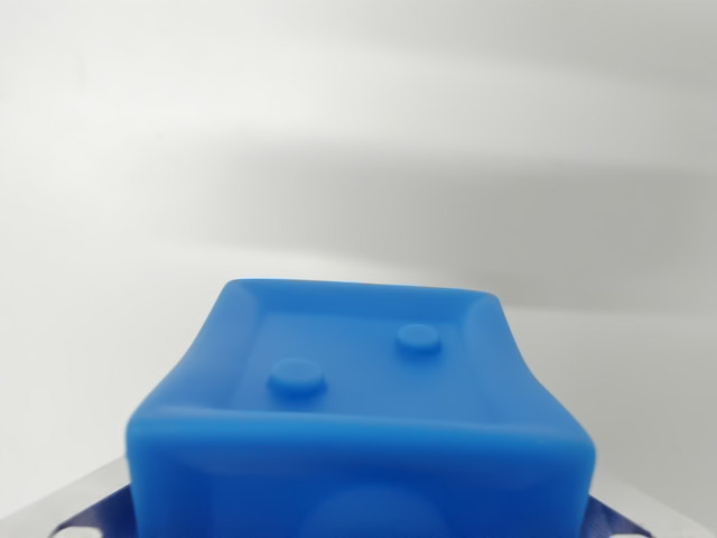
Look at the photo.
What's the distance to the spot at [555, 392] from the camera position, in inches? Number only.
9.9
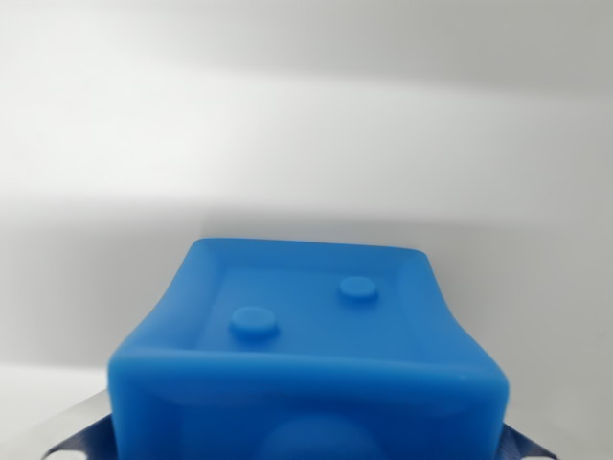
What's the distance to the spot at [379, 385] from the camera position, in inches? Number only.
2.7
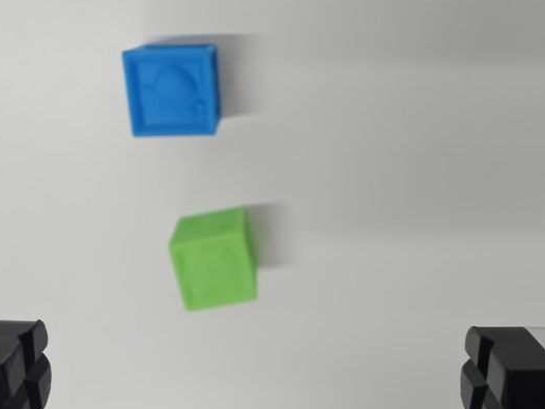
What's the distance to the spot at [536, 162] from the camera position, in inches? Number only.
16.0
